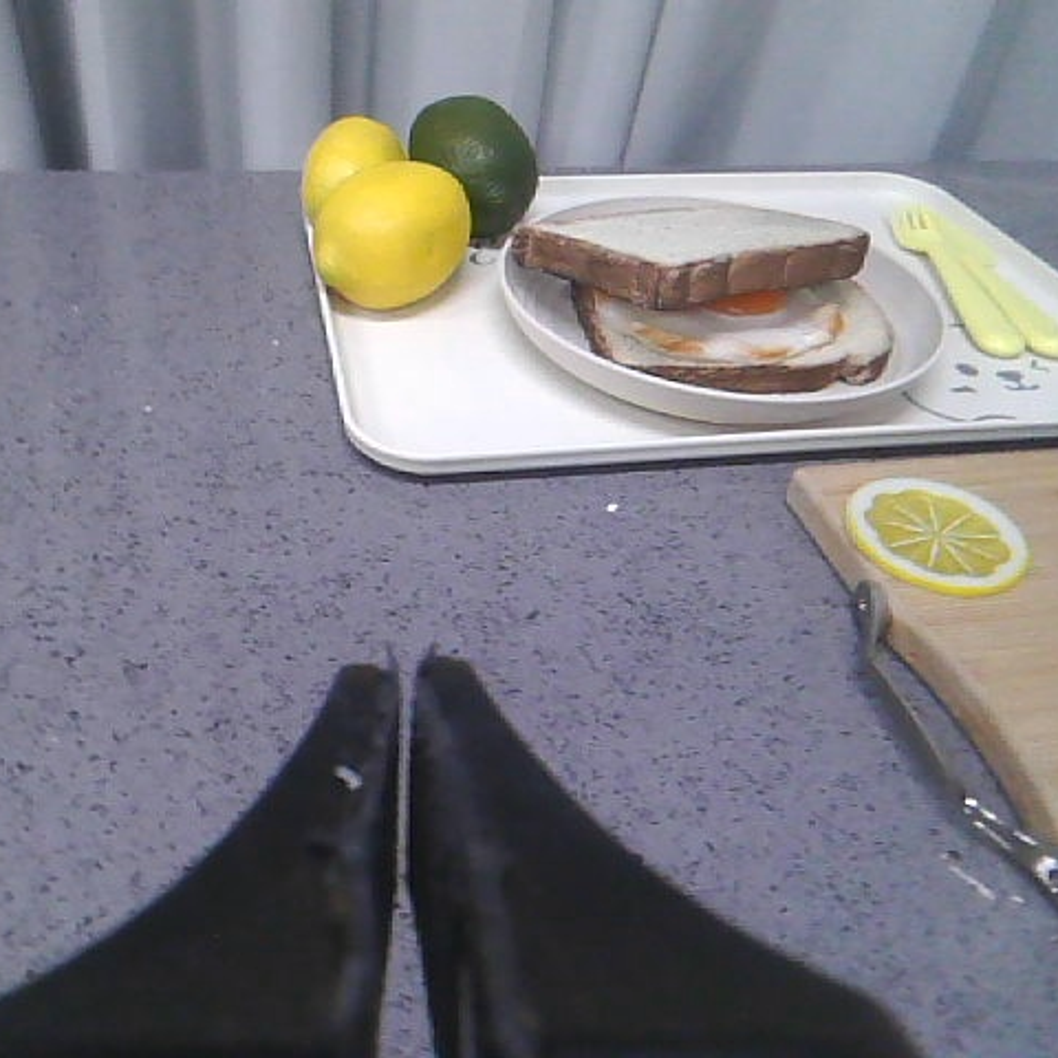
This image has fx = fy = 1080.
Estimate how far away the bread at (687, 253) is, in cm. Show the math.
Real size ≈ 15.2 cm
Edge pixels: (512, 253), (865, 253)
Size in pixels = 865 - 512 = 353 px
Depth = focal length · real size / size in pixels = 1080 · 15.2 / 353 = 46.5 cm
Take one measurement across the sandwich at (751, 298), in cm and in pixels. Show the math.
Real size ≈ 15.3 cm
Edge pixels: (554, 274), (884, 315)
Size in pixels = √((884 - 554)² + (315 - 274)²) = 333 px
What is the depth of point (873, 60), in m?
0.712
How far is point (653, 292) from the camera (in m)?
0.426
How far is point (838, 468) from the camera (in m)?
0.407
